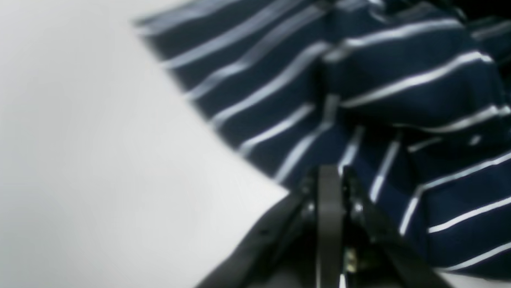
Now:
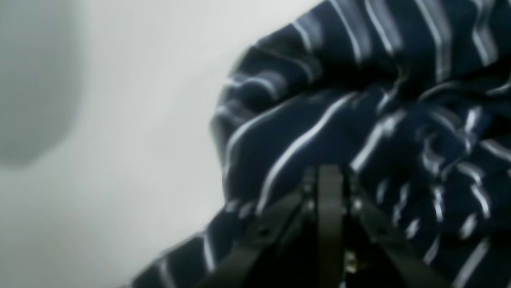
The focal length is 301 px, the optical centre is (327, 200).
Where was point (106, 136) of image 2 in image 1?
out of view
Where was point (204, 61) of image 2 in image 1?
[34, 137]
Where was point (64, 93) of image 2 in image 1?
out of view
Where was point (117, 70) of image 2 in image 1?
out of view
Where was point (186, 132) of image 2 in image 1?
[18, 240]
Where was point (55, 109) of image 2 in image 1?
out of view
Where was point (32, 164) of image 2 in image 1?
out of view
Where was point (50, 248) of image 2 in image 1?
out of view
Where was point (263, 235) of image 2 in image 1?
on the gripper
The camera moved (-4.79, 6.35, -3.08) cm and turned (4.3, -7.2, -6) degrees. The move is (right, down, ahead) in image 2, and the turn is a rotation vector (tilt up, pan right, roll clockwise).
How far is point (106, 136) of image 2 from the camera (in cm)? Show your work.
Same point in image 1: out of view, so can't triangulate
Depth ≈ 20.7 cm
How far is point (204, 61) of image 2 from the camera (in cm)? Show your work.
Same point in image 1: (34, 137)
Lens distortion: too large to triangulate
Depth ≈ 21.7 cm
